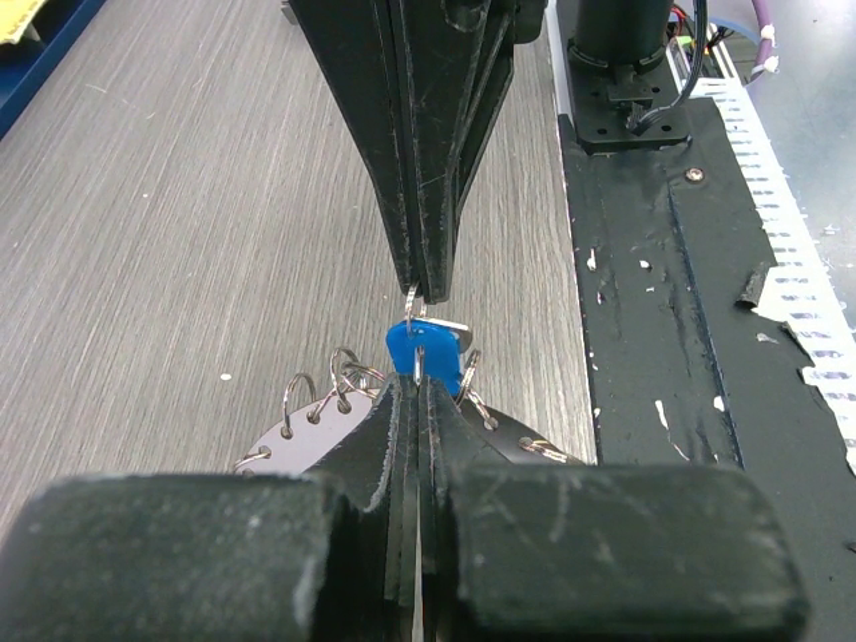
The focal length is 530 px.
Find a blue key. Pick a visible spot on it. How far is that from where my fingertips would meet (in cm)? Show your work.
Where the fingertips would meet: at (417, 388), depth ≈ 14.9 cm
Blue key: at (442, 364), depth ≈ 16.2 cm
Ahead = object depth - fingertip depth = 16.2 - 14.9 = 1.3 cm
Right of the fingertips ≈ 0.7 cm
Down from the fingertips ≈ -0.6 cm
Distance = √(ahead² + right² + down²) = √(1.3² + 0.7² + (-0.6)²) = 1.6 cm
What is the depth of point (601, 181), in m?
0.33
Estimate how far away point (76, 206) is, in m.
0.37
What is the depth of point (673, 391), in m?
0.25
